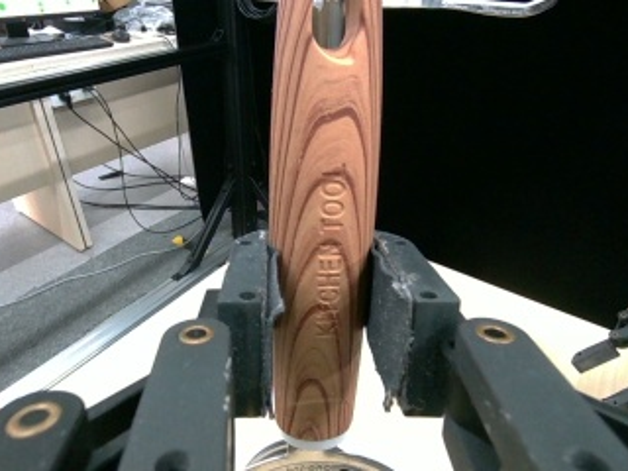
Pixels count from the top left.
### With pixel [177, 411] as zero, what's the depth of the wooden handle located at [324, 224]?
The extra depth of the wooden handle located at [324, 224] over pixel [177, 411] is 1.5 in.

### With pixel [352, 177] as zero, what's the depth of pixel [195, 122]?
The extra depth of pixel [195, 122] over pixel [352, 177] is 48.3 in.

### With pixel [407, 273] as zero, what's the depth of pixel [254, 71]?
The extra depth of pixel [254, 71] over pixel [407, 273] is 46.4 in.

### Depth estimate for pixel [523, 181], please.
The z-distance from the camera to pixel [523, 181] is 33.7 in.

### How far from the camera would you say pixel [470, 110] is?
In camera coordinates, pixel [470, 110] has a depth of 33.4 in.

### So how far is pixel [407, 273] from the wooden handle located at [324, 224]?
The straight-line distance between pixel [407, 273] and the wooden handle located at [324, 224] is 0.8 in.

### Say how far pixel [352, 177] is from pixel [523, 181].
Going straight from pixel [352, 177] to pixel [523, 181] covers 34.2 in.

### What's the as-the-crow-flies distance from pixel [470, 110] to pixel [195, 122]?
distance from pixel [470, 110] to pixel [195, 122] is roughly 32.6 in

